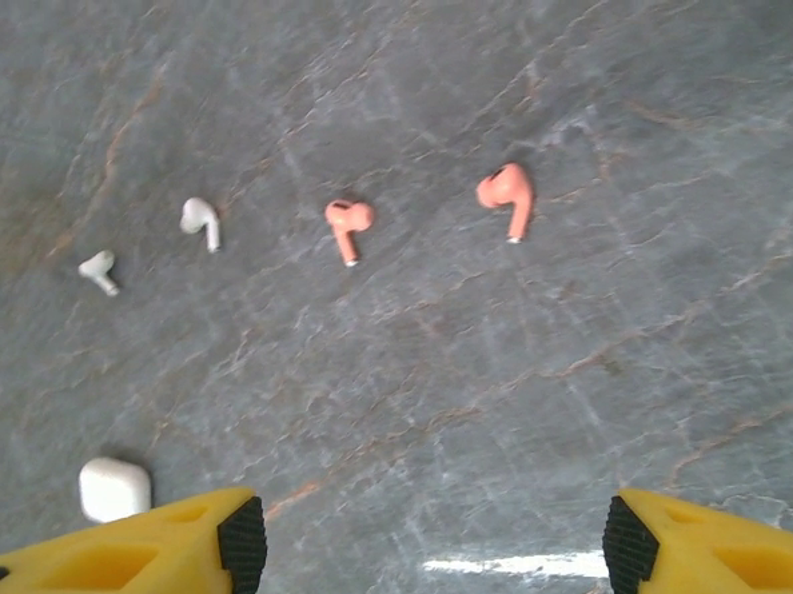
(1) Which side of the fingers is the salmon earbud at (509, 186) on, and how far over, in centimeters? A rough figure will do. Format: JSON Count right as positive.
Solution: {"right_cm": 3}
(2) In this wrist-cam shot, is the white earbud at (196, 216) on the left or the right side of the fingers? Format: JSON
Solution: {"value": "left"}
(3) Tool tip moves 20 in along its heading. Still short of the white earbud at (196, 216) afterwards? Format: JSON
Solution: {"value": false}
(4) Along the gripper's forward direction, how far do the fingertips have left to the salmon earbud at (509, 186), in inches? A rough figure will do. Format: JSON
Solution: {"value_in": 6}
